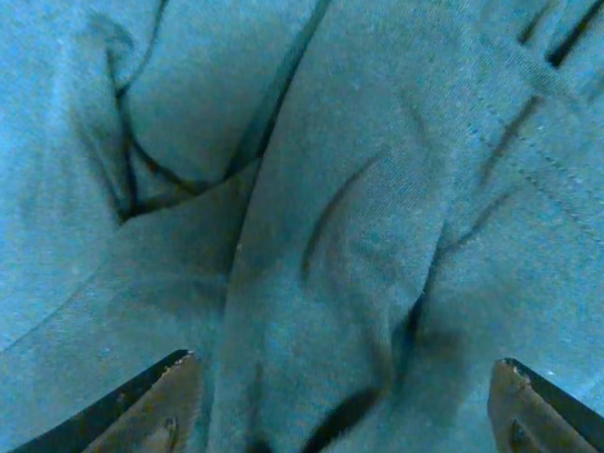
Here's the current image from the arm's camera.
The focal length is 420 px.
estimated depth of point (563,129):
11.1 centimetres.
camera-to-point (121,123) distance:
13.0 centimetres.
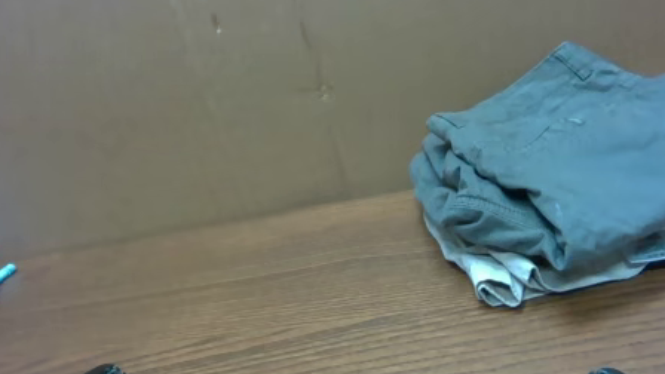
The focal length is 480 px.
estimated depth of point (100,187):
69.2 centimetres.
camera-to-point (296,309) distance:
44.5 centimetres.
